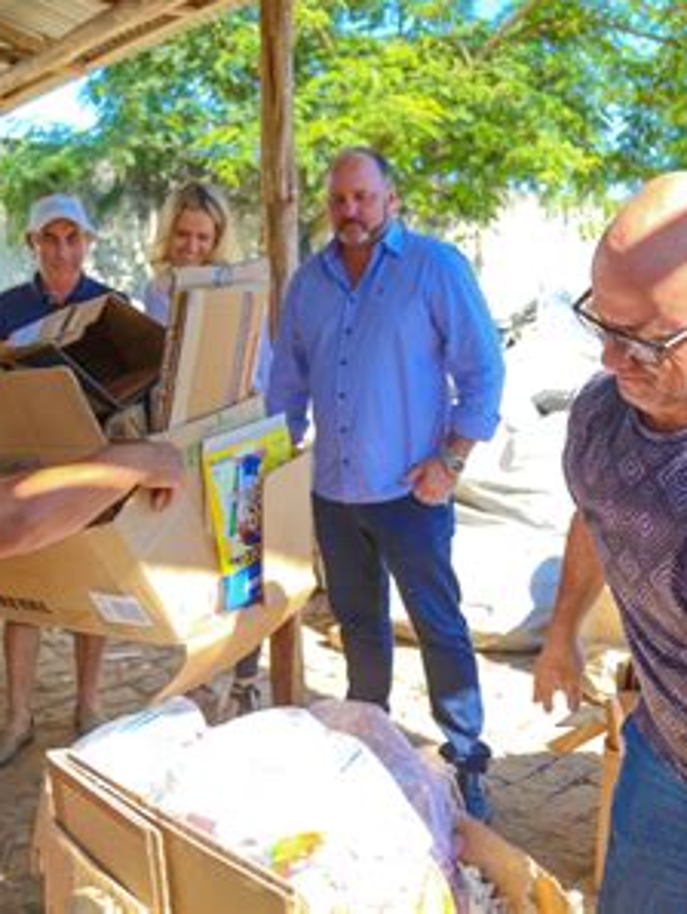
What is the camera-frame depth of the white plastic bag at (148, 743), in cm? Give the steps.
Opposite edges: (183, 696), (118, 784)
Real size across the view ≈ 20.9 cm
Size in pixels = √((183 - 118)² + (784 - 696)²) = 109 px
Focal length ≈ 1080 px
Depth = focal length · real size / size in pixels = 1080 · 20.9 / 109 = 207.1 cm
